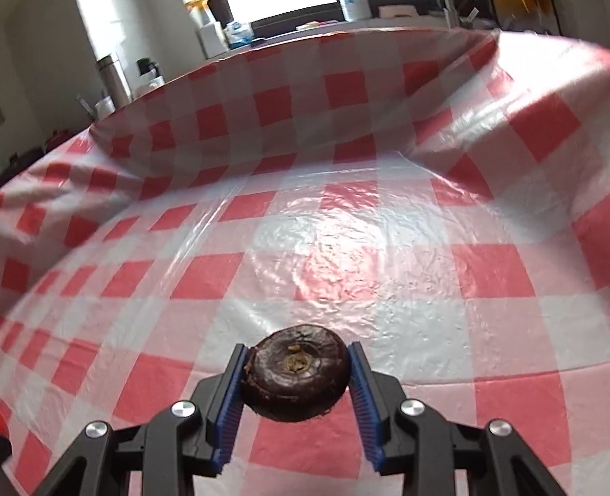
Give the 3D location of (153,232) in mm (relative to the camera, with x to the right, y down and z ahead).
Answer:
(-192, -24, 350)

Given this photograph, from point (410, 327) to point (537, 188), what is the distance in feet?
0.54

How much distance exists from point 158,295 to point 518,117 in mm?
354

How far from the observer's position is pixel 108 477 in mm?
45

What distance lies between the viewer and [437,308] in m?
0.17

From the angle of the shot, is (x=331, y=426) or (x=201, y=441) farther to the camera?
(x=331, y=426)

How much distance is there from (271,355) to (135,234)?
0.34m

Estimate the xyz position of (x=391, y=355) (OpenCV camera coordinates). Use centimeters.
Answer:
(4.8, 5.9, 15.5)

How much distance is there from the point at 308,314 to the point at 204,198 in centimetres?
26.0

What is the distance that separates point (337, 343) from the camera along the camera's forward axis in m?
0.11

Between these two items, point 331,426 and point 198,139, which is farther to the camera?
point 198,139

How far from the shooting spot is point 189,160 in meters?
0.48

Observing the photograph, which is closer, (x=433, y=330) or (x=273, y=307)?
(x=433, y=330)

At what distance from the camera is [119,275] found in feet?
0.95

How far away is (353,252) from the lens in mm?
230

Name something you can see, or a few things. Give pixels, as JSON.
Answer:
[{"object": "water chestnut", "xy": [295, 372]}]

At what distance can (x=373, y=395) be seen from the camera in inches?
3.14

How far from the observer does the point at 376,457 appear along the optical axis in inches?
2.46
